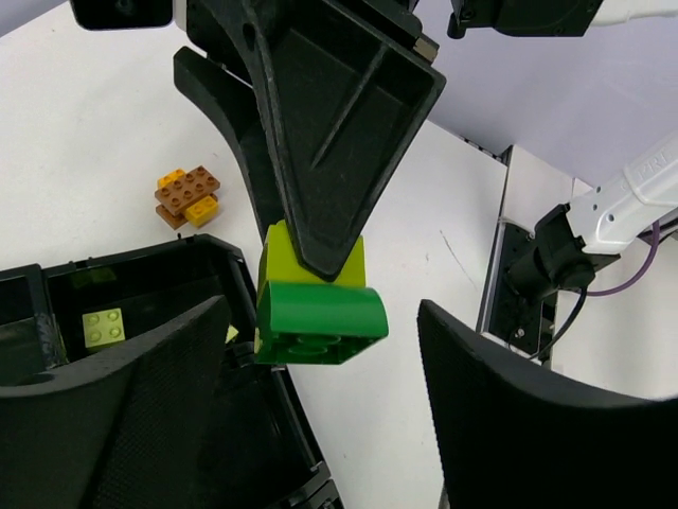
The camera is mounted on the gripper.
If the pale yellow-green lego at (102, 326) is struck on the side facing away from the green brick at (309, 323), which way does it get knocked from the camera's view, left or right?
right
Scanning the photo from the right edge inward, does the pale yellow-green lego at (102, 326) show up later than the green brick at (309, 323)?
yes
